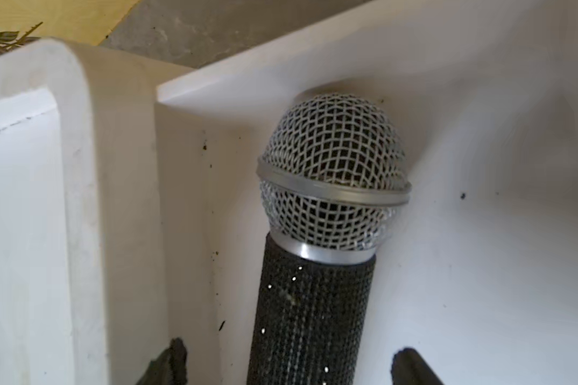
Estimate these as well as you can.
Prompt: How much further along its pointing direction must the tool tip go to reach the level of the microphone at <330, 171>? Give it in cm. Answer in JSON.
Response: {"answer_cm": 3.4}

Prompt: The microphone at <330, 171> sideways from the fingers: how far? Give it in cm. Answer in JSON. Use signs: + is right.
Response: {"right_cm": 1.4}

